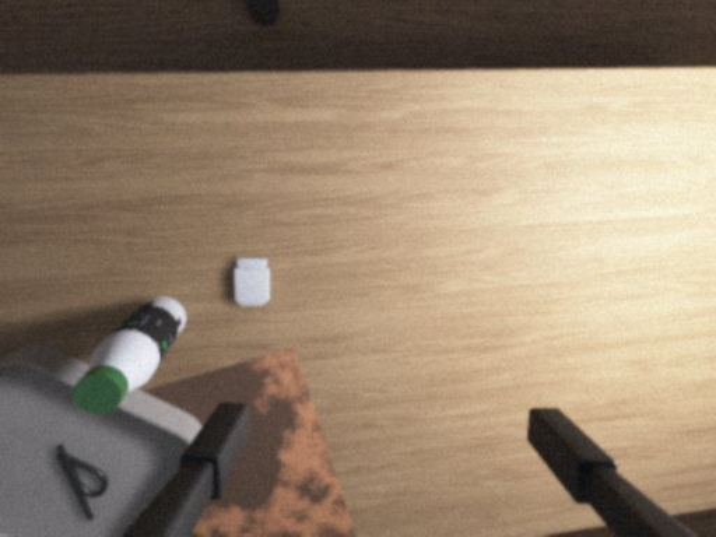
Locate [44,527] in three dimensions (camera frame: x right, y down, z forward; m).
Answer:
(-0.338, 0.280, 0.444)

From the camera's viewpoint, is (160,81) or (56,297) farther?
(56,297)

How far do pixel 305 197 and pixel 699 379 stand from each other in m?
0.543

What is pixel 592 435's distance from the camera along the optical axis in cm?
52.3

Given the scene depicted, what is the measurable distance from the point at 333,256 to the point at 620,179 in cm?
31.4

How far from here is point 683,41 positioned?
133.5cm

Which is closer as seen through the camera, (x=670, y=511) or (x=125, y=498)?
(x=125, y=498)

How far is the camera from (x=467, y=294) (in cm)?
44.6

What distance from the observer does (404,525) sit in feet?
1.699

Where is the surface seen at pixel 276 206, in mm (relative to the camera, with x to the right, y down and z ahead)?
(-78, -59, 394)

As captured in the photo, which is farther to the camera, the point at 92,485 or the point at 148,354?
the point at 92,485

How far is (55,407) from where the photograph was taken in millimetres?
411

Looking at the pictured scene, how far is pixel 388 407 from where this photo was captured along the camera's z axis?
0.470m

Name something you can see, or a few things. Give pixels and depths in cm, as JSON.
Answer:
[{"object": "bottle", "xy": [129, 355], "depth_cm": 29.9}, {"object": "plug", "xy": [252, 281], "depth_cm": 40.0}, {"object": "tray", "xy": [84, 437], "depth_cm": 42.4}]

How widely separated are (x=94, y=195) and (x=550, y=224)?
446 millimetres

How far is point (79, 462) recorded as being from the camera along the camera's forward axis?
0.425m

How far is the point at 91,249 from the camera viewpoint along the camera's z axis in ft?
1.248

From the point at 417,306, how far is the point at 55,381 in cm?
36.9
